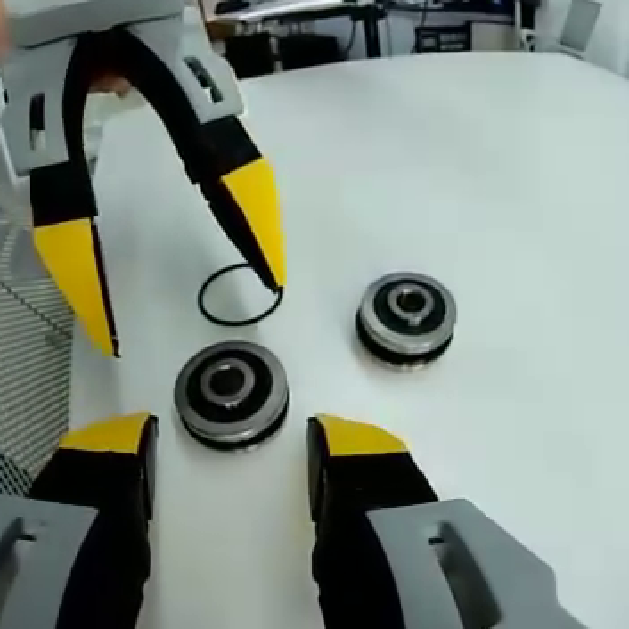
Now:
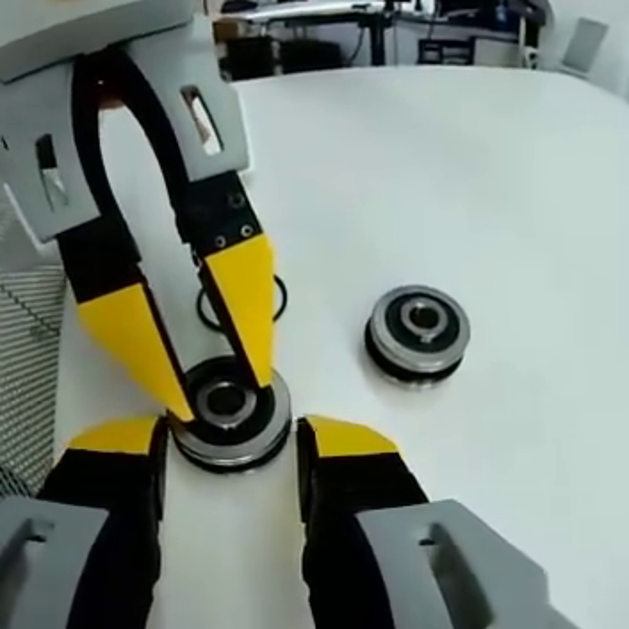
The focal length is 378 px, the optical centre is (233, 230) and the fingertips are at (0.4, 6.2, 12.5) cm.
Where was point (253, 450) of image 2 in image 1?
[254, 426]
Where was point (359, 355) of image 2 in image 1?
[350, 341]
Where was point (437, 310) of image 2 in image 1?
[423, 295]
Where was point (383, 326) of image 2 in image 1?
[372, 312]
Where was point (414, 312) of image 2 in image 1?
[401, 298]
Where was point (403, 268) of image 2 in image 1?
[393, 255]
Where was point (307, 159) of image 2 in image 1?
[302, 153]
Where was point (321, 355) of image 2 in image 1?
[315, 342]
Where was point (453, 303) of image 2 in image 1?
[440, 287]
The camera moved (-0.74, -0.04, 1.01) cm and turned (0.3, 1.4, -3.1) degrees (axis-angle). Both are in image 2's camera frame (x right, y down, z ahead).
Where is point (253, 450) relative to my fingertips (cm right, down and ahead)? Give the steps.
In image 1: (254, 426)
Lens distortion: too large to triangulate
Depth by eye ≈ 10.4 cm
Right of the camera ≈ 0.6 cm
Down from the camera ≈ 6.9 cm
Offset = (right, down, depth) - fingertips = (0.6, 6.9, 10.4) - (0.4, 6.2, 12.5) = (0.2, 0.7, -2.1) cm
Is that point where the fingertips would close? yes
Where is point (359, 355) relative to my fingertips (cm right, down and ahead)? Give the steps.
In image 1: (350, 341)
Lens distortion: too large to triangulate
Depth by eye ≈ 14.5 cm
Right of the camera ≈ 5.2 cm
Down from the camera ≈ 5.2 cm
Offset = (right, down, depth) - fingertips = (5.2, 5.2, 14.5) - (0.4, 6.2, 12.5) = (4.8, -1.0, 2.0) cm
Is that point where the fingertips would close? no
